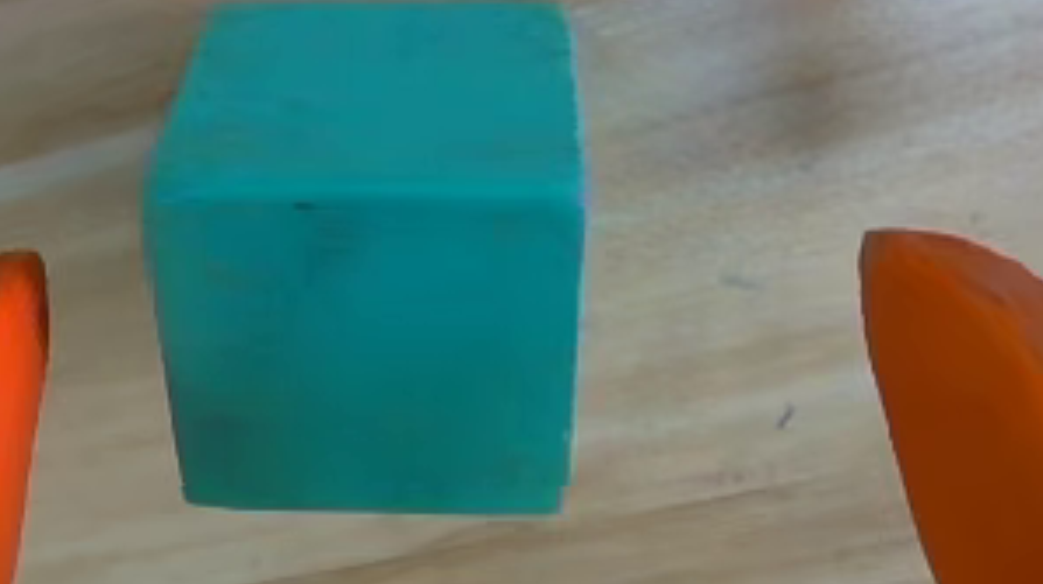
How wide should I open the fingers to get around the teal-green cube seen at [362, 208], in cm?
I'd put it at 4.0 cm.
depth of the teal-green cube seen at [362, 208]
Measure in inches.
Maybe 4.9 in.
